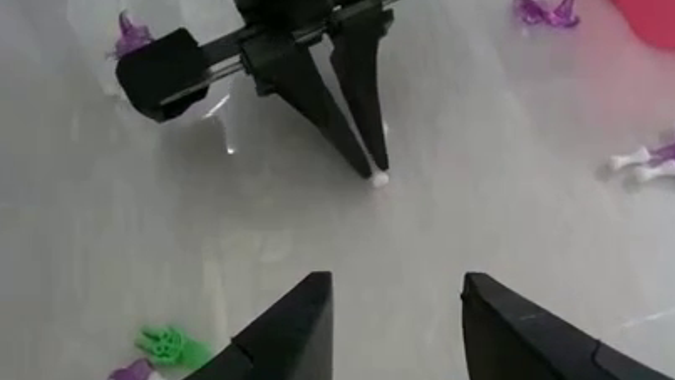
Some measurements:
The range from the camera to the surface at (210,280) is 26.9 centimeters.
Along the camera's viewing axis, the Halloween decoration at (672,159) is 29.5 centimeters out.
From where the picture was taken, the pink plastic bin at (664,5) is about 31.8 centimeters away.
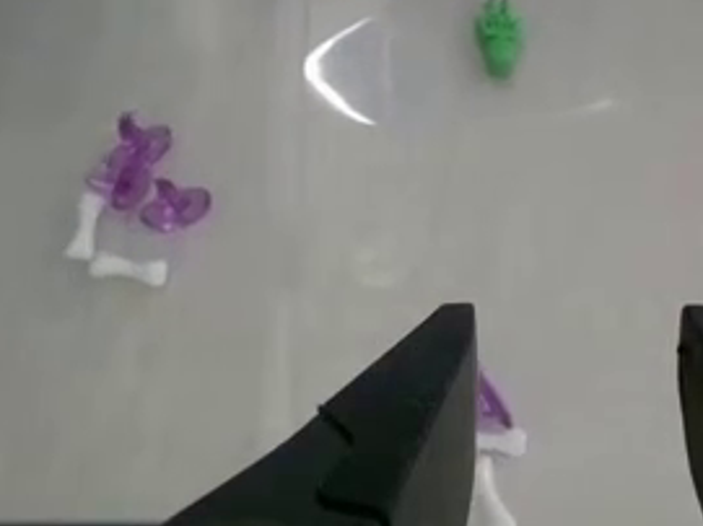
The range from the camera to the surface at (413,11) is 34.6 centimeters.
Along the camera's viewing axis, the surface at (535,397) is 27.6 centimeters out.
From where the picture was taken, the surface at (566,107) is about 32.0 centimeters away.
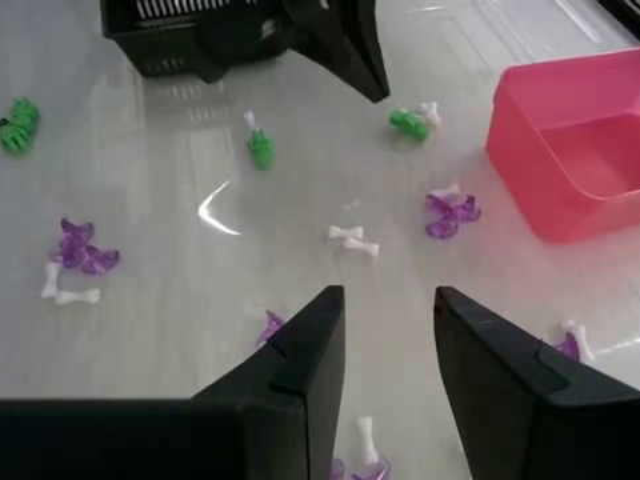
The range from the camera to the pink bin at (615,140) is 35.4 centimeters.
Along the camera's viewing axis, the surface at (338,352) is 8.6 centimeters out.
From where the picture was taken, the surface at (19,347) is about 27.4 centimeters away.
